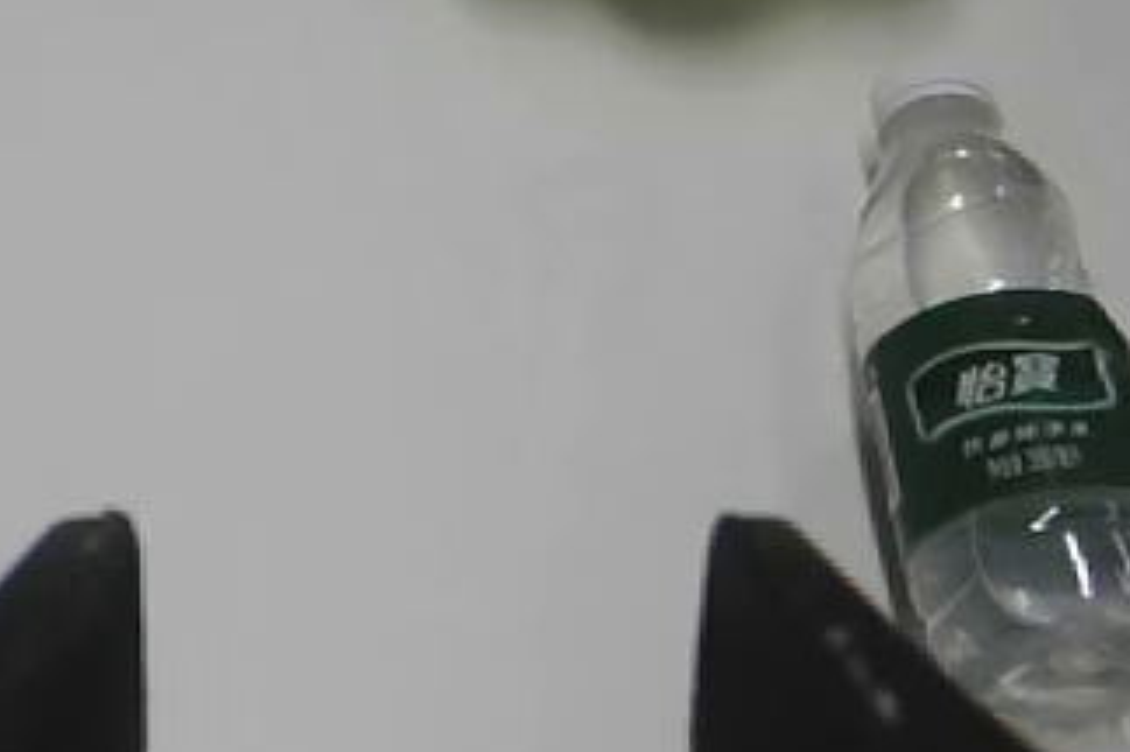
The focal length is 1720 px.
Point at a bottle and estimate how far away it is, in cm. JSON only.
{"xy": [1058, 571], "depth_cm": 35.1}
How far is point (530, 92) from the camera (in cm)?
50.5
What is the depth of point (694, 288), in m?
0.456
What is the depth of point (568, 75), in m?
0.511
